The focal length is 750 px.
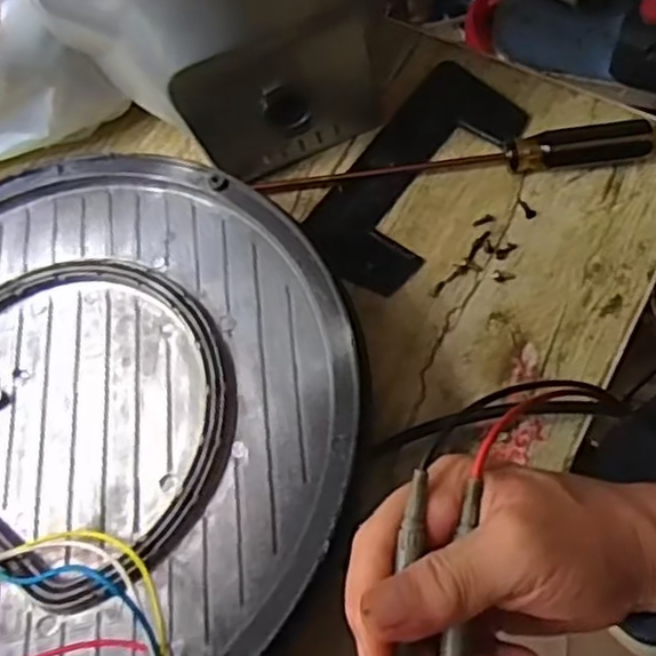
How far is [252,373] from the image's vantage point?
1.292ft

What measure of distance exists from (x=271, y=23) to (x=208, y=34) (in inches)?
1.41

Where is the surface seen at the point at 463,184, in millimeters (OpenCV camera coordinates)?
(90, -95, 484)

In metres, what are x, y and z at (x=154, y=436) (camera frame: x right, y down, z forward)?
(-0.084, 0.052, 0.392)

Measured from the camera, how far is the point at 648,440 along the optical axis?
2.584 feet

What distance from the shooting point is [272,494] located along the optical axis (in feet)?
1.213

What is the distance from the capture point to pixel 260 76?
0.434 m

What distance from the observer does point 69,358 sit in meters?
0.418

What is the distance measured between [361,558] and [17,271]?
0.262m

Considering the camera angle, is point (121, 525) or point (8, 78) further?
point (8, 78)

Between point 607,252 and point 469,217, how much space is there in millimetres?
90

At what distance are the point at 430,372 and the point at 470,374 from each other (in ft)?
0.077

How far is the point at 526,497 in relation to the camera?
0.296m

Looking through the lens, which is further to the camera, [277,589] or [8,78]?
[8,78]

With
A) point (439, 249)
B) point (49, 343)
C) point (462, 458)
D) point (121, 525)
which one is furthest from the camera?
point (439, 249)

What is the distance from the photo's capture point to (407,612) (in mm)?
280

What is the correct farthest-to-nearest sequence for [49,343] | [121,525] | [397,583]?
[49,343], [121,525], [397,583]

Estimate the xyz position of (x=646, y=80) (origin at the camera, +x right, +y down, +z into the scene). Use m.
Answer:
(0.211, -0.164, 0.465)

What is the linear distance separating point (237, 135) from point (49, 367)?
0.172 m

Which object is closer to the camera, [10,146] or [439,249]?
[439,249]

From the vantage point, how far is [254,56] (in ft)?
1.388

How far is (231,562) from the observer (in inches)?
14.24

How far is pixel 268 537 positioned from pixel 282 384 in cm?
7.2
